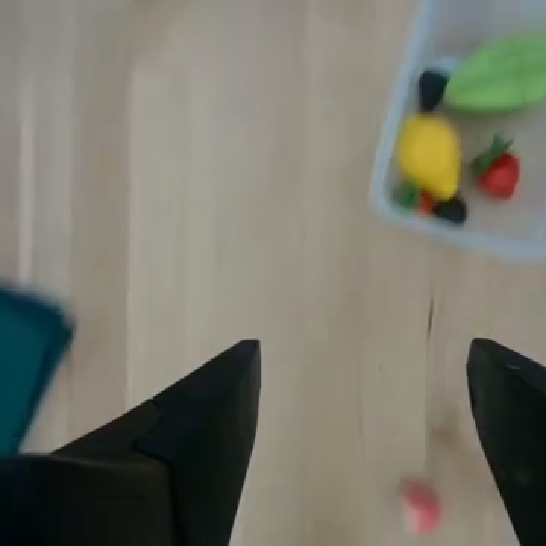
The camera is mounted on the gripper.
Which of the image's two halves, left or right, should you print if you want the yellow lemon at pixel [429, 152] in the print?
(1) right
(2) left
Answer: (1) right
Suppose the image is cut in two down the middle and only the left piece is saved. Is the red strawberry at pixel [496, 164] in the saved piece?
(1) yes
(2) no
Answer: (2) no
